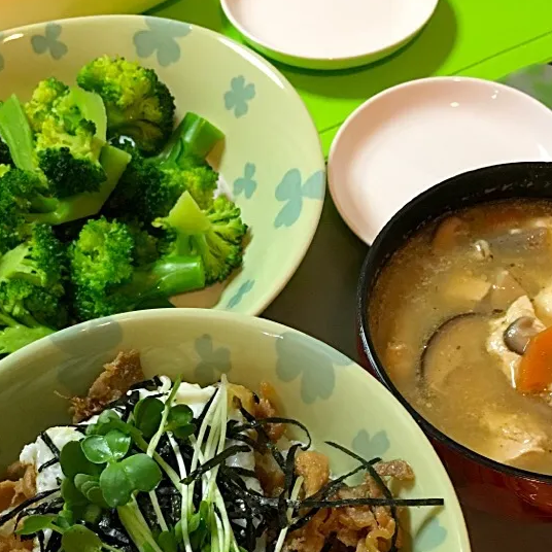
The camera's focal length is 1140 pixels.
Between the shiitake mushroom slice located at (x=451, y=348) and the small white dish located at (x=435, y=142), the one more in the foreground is the shiitake mushroom slice.
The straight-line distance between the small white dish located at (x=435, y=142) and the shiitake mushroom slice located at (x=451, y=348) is 10.8 cm.
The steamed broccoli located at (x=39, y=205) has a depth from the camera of 40.5 cm.
